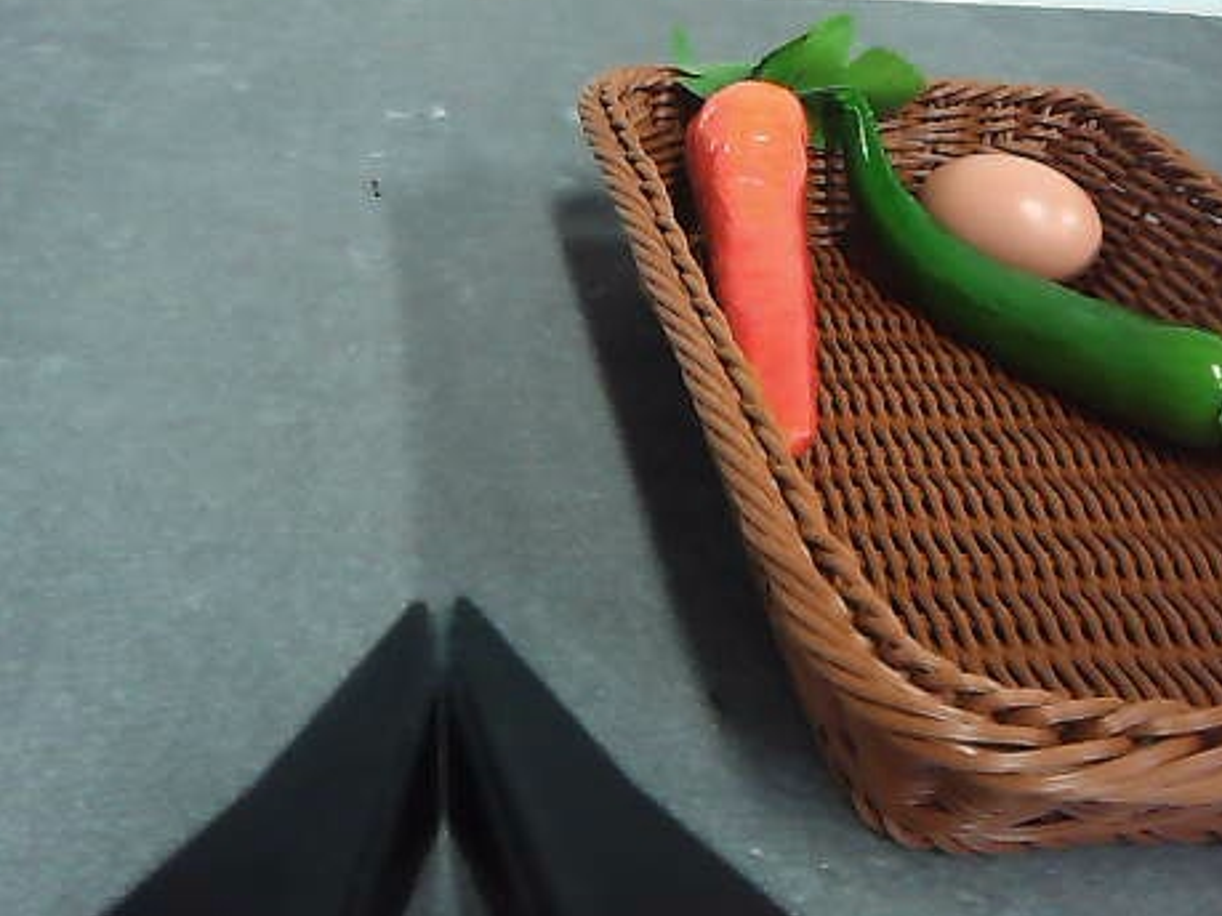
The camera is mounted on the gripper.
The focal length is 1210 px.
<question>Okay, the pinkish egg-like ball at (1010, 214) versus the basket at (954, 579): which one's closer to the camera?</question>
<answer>basket</answer>
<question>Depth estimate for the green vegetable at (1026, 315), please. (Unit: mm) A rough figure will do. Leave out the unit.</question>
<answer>360</answer>
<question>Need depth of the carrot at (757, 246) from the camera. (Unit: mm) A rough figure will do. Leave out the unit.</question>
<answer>352</answer>
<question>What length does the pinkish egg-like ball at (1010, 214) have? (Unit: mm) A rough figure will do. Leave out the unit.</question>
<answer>59</answer>
